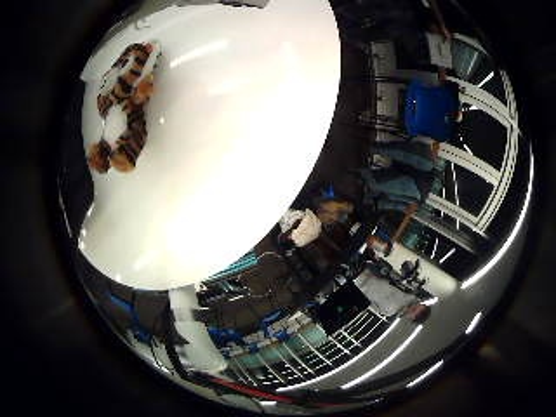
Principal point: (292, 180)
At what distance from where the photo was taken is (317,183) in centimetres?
158.1

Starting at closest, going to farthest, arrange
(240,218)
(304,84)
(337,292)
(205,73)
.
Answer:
(205,73), (304,84), (240,218), (337,292)

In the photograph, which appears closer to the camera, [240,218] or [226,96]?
[226,96]

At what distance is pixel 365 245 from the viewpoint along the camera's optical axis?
38.95 inches

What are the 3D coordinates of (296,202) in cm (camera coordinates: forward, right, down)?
(147.4, 1.4, 28.2)

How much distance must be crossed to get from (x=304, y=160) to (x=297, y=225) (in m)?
1.00

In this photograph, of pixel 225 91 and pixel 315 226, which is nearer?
pixel 225 91

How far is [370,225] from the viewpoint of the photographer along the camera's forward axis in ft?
2.87

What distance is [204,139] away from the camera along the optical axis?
16.7 centimetres

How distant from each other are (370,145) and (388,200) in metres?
0.61

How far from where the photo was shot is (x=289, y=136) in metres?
0.25

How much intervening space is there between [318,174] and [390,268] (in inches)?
48.13

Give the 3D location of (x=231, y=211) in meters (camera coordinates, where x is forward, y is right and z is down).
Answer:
(0.238, -0.125, 0.066)

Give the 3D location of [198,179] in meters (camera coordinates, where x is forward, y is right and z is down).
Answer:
(0.183, -0.157, 0.003)

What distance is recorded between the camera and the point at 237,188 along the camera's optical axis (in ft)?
0.75

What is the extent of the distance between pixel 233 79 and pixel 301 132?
0.16 metres

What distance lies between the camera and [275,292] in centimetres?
222.4

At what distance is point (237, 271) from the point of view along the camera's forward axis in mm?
405

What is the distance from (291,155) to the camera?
271 millimetres

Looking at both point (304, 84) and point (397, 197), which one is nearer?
point (304, 84)

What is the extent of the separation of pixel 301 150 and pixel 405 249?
3.55 meters

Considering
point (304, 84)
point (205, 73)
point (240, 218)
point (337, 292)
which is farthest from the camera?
point (337, 292)

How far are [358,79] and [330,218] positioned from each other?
4.728ft
